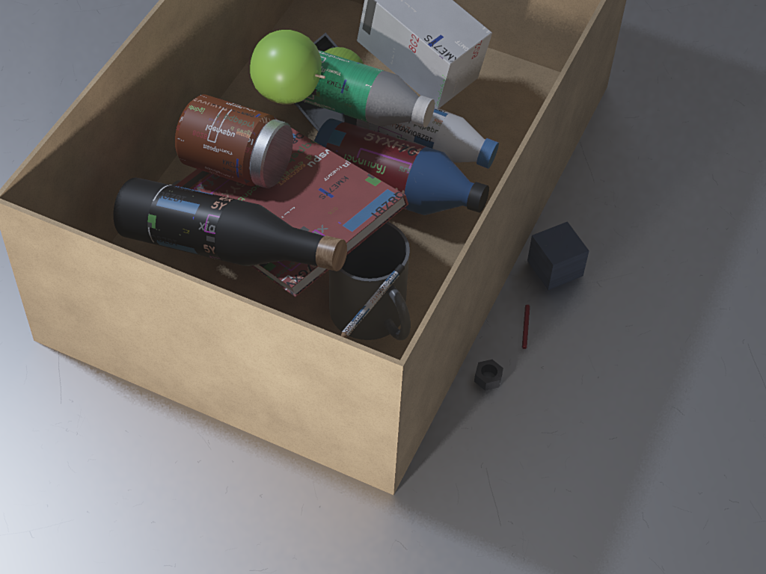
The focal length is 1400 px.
### Can you tell me whether the surface at column 109, row 248 or the bottle at column 368, row 93 is closer to the camera?
The surface at column 109, row 248.

### Can you tell me whether the surface at column 577, row 204 or the surface at column 188, row 566 is closer to the camera?
The surface at column 188, row 566.

### How much distance separates the camera from the pen at column 372, row 301?
1.32 m.

### The box at column 426, row 44 from the pen at column 372, row 301, distance?
0.30 m.

### Given the jar at column 233, row 141 and the surface at column 516, row 72, return the one closer to the camera.
The jar at column 233, row 141.

### Say how far the surface at column 15, row 220 is from the bottle at column 368, row 93.
0.38 m.

### what is distance between the jar at column 233, row 141 and the surface at column 516, row 72
0.44 m.

### At what distance from the camera does the box at column 426, row 44 appear?
1.45 m.

